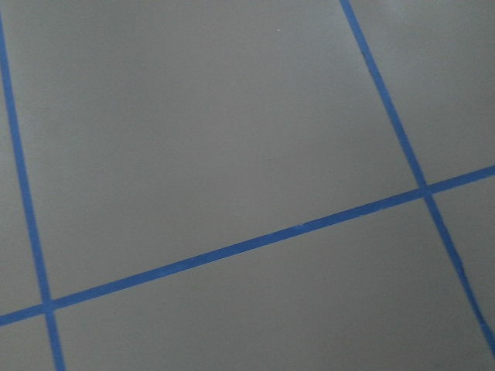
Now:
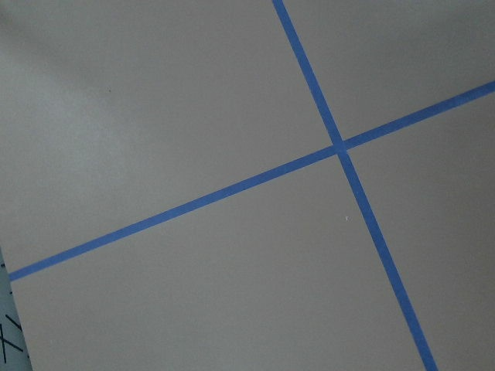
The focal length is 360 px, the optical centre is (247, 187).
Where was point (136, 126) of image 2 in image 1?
out of view
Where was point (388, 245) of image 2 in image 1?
out of view
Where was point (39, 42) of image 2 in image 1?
out of view
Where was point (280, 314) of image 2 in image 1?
out of view
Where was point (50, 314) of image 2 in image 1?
out of view
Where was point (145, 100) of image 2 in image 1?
out of view
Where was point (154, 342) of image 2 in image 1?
out of view
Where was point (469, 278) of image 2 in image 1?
out of view
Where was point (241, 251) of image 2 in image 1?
out of view
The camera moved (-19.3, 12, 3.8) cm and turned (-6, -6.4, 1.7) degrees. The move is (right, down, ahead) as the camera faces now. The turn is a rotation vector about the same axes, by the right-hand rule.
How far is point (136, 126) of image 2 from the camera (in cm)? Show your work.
Same point in image 1: out of view, so can't triangulate
Depth ~ 39.4 cm
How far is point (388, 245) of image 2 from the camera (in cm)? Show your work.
Same point in image 1: out of view, so can't triangulate
Depth ~ 33.7 cm
